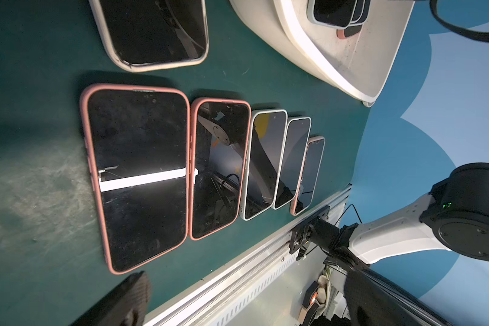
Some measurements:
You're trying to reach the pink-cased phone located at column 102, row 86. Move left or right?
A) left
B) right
A
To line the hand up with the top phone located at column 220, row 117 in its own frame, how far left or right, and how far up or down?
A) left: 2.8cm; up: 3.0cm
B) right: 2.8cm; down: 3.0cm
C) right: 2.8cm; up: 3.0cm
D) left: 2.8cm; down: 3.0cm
A
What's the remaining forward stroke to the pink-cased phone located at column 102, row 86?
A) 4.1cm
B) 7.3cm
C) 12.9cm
B
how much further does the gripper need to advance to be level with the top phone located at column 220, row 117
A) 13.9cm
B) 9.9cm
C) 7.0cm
A
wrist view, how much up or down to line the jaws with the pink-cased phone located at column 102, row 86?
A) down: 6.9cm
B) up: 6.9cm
B
